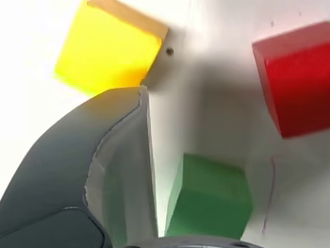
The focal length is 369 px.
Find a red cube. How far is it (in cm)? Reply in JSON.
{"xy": [312, 78], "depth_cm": 16.1}
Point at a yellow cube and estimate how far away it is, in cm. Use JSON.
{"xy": [109, 46], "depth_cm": 16.7}
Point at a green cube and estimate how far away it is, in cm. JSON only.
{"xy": [209, 198], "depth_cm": 19.4}
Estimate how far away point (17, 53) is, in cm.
21.5
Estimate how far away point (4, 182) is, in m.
0.254
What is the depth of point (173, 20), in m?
0.197
